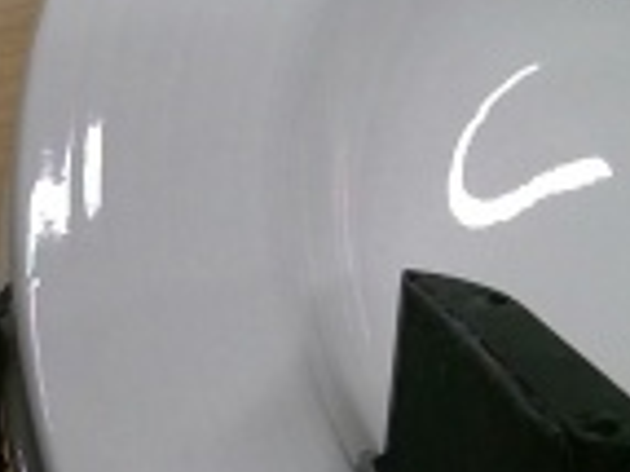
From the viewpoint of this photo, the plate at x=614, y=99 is 0.170 m away.
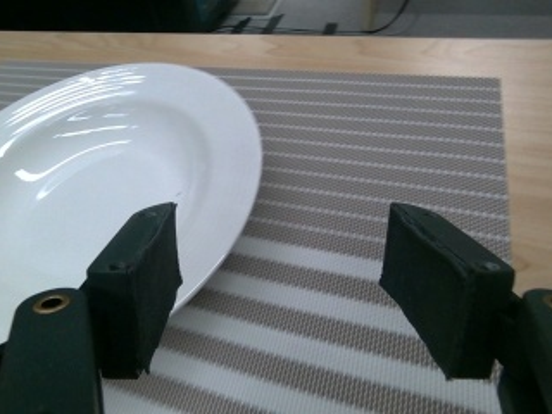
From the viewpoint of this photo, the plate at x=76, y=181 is 0.239 m away.
